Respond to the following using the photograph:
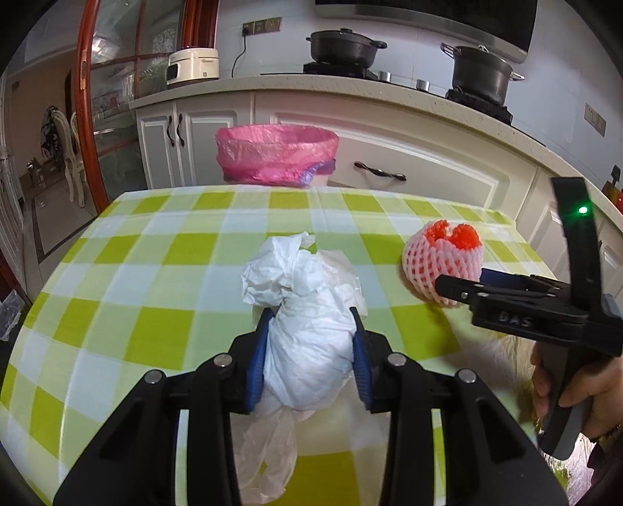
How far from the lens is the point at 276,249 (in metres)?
0.111

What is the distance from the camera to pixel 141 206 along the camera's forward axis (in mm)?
312

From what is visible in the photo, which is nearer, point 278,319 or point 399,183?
point 278,319

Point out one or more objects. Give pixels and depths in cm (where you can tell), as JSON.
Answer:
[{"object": "pink liner", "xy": [277, 154], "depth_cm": 35.3}, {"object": "green checked tablecloth", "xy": [156, 273], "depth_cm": 21.0}, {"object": "crumpled white plastic bag", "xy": [308, 311], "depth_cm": 9.7}, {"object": "wood-framed glass door", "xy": [113, 97]}, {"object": "rice cooker", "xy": [193, 64], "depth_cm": 76.3}]

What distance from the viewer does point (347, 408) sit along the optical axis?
0.134 metres

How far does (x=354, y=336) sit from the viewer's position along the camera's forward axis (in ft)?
0.317

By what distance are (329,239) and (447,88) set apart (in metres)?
0.980

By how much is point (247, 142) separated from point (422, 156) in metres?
0.372

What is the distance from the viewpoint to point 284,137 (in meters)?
0.538

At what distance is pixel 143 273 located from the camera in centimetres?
20.7

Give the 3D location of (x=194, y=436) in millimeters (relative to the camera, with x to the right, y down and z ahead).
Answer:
(-29, 45, 42)

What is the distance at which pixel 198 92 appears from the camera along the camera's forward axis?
56.8 cm

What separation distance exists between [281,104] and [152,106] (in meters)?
0.653

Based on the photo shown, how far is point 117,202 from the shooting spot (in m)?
0.323

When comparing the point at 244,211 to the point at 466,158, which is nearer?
the point at 244,211

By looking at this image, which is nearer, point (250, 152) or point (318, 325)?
point (318, 325)

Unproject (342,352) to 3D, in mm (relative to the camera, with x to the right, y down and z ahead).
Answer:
(13, 40, 93)

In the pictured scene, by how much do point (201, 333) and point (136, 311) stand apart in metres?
0.073
